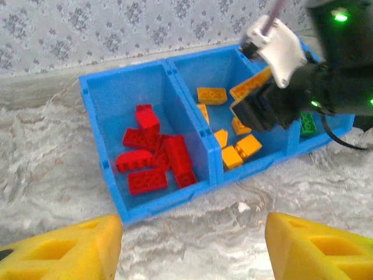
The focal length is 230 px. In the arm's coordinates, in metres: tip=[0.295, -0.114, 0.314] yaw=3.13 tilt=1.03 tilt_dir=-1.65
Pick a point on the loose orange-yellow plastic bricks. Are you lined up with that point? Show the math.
Loose orange-yellow plastic bricks: pixel (232, 157)
Spot straight below the gripper: (170, 273)
Offset right in the image ≈ 0.101 m
Offset up in the image ≈ 0.182 m
Image right, in the arm's axes = (cos(yaw), sin(yaw)) = (cos(3.13), sin(3.13)) = (-1.000, 0.012)
Image up, in the arm's axes = (-sin(yaw), cos(yaw)) = (-0.012, -1.000)
Move = offset right × image right + offset up × image up = 0.101 × (-1.000, 0.012) + 0.182 × (-0.012, -1.000) = (-0.103, -0.181) m
New position = tip + move = (0.295, -0.114) + (-0.103, -0.181) = (0.192, -0.295) m
Length of the move = √((-0.103)² + (-0.181)²) = 0.208 m
Lined up (within 0.02 m)? 0.208 ≥ 0.02, so no
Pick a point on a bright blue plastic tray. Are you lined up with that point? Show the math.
Bright blue plastic tray: pixel (117, 72)
Spot straight below the gripper: (170, 273)
Offset right in the image ≈ -0.109 m
Offset up in the image ≈ 0.286 m
Image right, in the arm's axes = (cos(yaw), sin(yaw)) = (cos(3.13), sin(3.13)) = (-1.000, 0.012)
Image up, in the arm's axes = (-sin(yaw), cos(yaw)) = (-0.012, -1.000)
Move = offset right × image right + offset up × image up = -0.109 × (-1.000, 0.012) + 0.286 × (-0.012, -1.000) = (0.106, -0.287) m
New position = tip + move = (0.295, -0.114) + (0.106, -0.287) = (0.401, -0.401) m
Length of the move = √(0.106² + (-0.287)²) = 0.306 m
Lined up (within 0.02 m)? 0.306 ≥ 0.02, so no
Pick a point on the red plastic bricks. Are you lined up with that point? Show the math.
Red plastic bricks: pixel (147, 180)
Spot straight below the gripper: (170, 273)
Offset right in the image ≈ -0.048 m
Offset up in the image ≈ 0.134 m
Image right, in the arm's axes = (cos(yaw), sin(yaw)) = (cos(3.13), sin(3.13)) = (-1.000, 0.012)
Image up, in the arm's axes = (-sin(yaw), cos(yaw)) = (-0.012, -1.000)
Move = offset right × image right + offset up × image up = -0.048 × (-1.000, 0.012) + 0.134 × (-0.012, -1.000) = (0.046, -0.135) m
New position = tip + move = (0.295, -0.114) + (0.046, -0.135) = (0.341, -0.249) m
Length of the move = √(0.046² + (-0.135)²) = 0.143 m
Lined up (within 0.02 m)? 0.143 ≥ 0.02, so no
